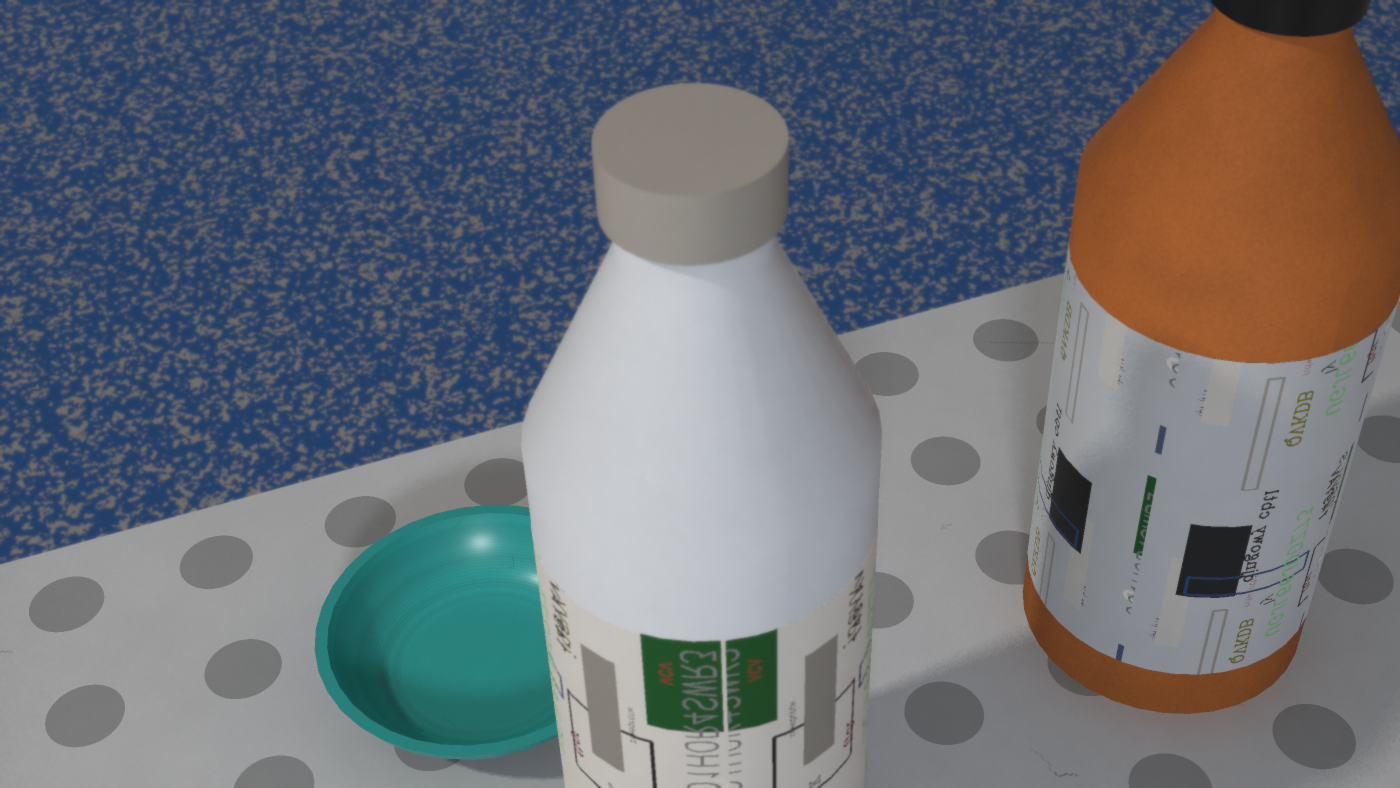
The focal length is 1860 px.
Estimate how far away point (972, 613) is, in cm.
47.2
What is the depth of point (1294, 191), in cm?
35.4
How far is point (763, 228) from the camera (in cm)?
28.1
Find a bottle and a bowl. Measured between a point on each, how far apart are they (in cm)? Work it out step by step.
Bottle: pixel (703, 475), depth ≈ 29.5 cm
Bowl: pixel (443, 637), depth ≈ 46.6 cm
Difference across the image ≈ 8.1 cm
Depth difference = 46.6 - 29.5 = 17.1 cm
Total distance = sqrt(difference across the image^2 + depth difference^2) = sqrt(8.1^2 + 17.1^2) = 18.9 cm
